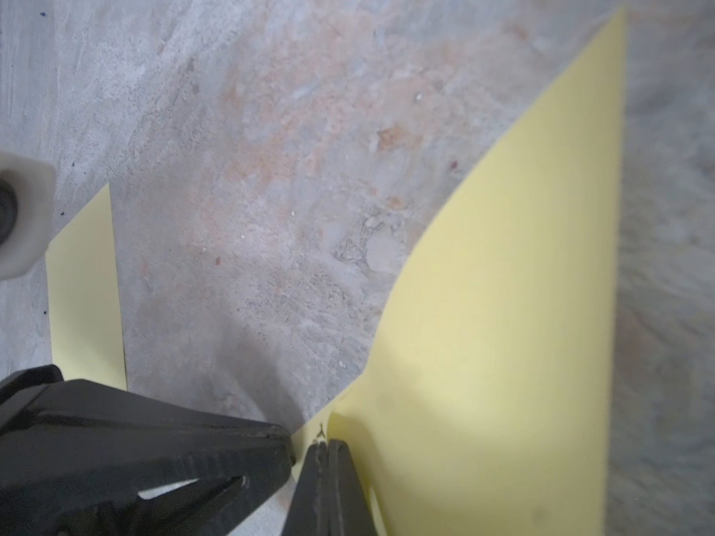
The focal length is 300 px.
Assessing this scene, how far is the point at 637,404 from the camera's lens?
0.224ft

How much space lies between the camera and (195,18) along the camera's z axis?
15.1 centimetres

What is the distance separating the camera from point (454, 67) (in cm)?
9.0

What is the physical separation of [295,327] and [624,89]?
106 mm

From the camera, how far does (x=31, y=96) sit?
294 mm

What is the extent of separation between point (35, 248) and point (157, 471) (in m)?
0.071

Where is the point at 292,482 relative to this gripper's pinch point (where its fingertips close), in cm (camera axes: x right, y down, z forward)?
(-1.5, 2.1, 1.7)

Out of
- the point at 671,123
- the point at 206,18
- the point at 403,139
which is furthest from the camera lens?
the point at 206,18

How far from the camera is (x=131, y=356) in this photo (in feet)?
0.567

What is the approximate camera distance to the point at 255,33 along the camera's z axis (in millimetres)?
129

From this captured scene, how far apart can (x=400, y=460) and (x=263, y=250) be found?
0.086 meters

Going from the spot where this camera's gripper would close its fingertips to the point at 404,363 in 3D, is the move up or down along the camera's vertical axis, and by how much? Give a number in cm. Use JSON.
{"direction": "up", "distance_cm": 2.8}

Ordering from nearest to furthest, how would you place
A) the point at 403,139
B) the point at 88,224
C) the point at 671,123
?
1. the point at 671,123
2. the point at 403,139
3. the point at 88,224

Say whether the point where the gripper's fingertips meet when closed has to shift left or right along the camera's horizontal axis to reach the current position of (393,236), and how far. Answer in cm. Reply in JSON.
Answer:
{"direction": "right", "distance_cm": 2.0}

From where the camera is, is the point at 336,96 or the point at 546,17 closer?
the point at 546,17

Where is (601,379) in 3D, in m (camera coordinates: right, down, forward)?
(0.055, 0.024, 0.073)

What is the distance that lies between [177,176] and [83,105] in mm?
157

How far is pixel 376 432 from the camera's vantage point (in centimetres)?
9.6

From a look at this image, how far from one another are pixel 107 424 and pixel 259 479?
0.052 m

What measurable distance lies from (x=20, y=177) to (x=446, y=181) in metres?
0.115

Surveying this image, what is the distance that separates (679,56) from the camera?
6.9 centimetres

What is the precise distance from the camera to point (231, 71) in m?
0.136

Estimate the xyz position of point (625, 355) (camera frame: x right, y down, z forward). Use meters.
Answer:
(0.056, 0.017, 0.070)

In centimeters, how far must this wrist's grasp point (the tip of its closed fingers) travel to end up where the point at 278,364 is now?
3.8

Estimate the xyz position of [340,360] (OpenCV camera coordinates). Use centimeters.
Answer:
(-0.6, 3.0, 10.2)

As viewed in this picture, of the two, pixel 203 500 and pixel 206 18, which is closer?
pixel 203 500

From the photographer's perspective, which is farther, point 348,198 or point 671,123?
point 348,198
